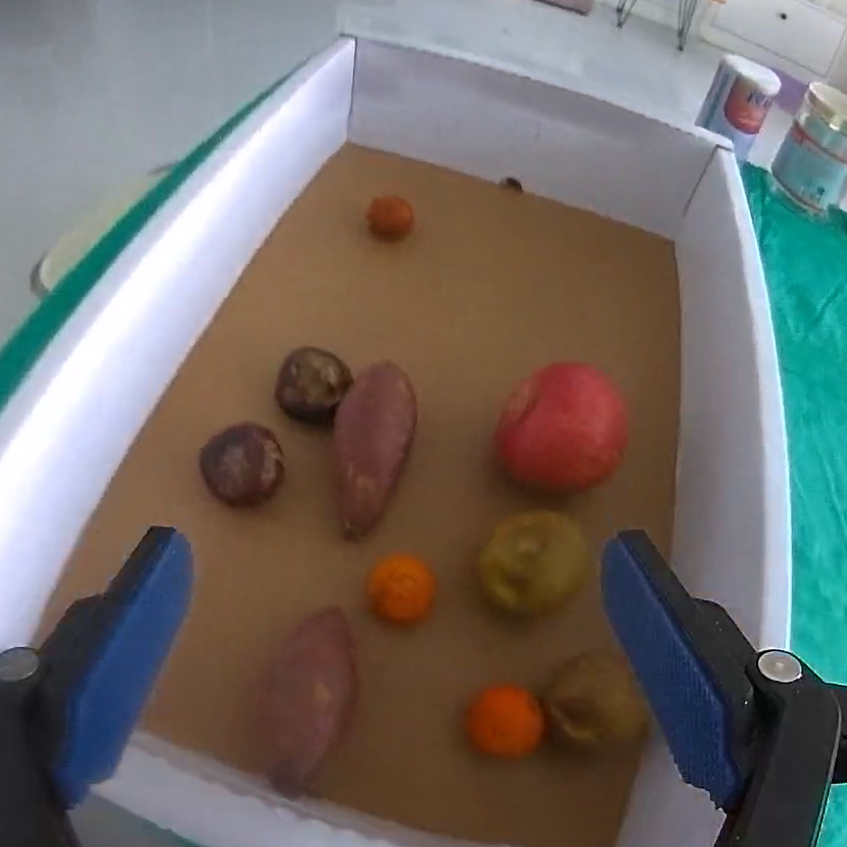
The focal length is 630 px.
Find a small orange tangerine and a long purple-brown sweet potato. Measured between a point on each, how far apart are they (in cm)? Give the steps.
Small orange tangerine: pixel (401, 589), depth: about 25.9 cm
Long purple-brown sweet potato: pixel (372, 444), depth: about 29.1 cm
Difference across the image: about 6.1 cm
Depth difference = 29.1 - 25.9 = 3.2 cm
Distance = sqrt(difference across the image^2 + depth difference^2) = sqrt(6.1^2 + 3.2^2) = 6.9 cm
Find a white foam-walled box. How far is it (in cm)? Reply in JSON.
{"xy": [238, 225], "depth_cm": 35.6}
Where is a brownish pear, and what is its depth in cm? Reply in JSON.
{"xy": [597, 704], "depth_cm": 21.4}
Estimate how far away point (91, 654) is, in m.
0.071
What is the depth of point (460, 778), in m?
0.227
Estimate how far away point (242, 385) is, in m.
0.338
